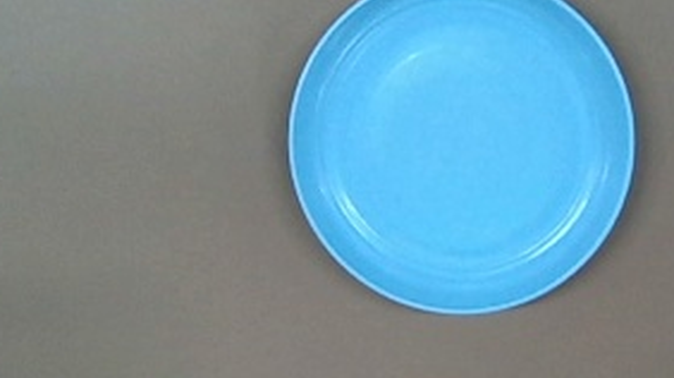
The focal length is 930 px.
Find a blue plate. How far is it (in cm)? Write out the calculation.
Pixel: (462, 127)
Edges: (290, 141), (632, 141)
Size in pixels = 632 - 290 = 342 px
Real size: about 20.0 cm
Distance from the camera = focal length * real size / size in pixels = 930 * 20.0 / 342 = 54.4 cm
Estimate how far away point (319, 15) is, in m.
0.546
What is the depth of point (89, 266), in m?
0.599
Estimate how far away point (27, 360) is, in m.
0.620
